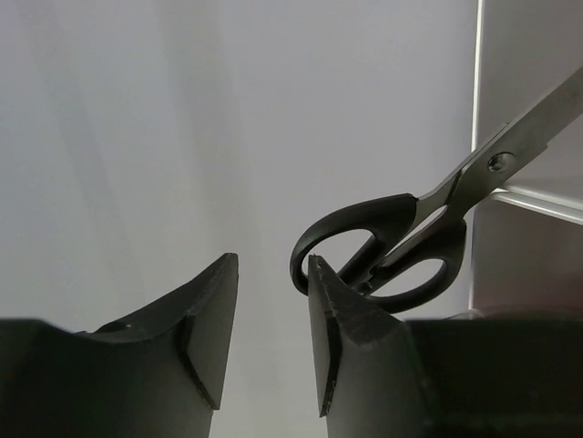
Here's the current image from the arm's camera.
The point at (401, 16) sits 0.400 meters from the camera.
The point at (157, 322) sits 0.077 meters from the camera.
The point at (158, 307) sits 0.089 meters from the camera.
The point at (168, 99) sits 0.455 meters from the camera.
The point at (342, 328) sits 0.073 meters from the camera.
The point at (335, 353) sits 0.068 meters from the camera.
